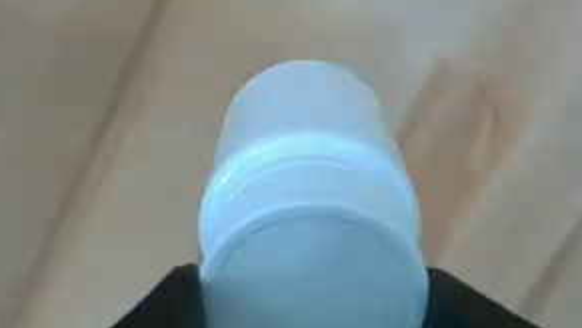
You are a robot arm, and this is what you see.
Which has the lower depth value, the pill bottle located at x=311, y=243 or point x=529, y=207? pill bottle located at x=311, y=243
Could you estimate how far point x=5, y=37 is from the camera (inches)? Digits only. 9.1
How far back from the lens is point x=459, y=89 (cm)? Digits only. 25.6
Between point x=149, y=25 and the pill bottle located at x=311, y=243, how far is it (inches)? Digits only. 6.5
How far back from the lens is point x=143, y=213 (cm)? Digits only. 25.4
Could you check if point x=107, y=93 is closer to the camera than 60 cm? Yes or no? Yes.
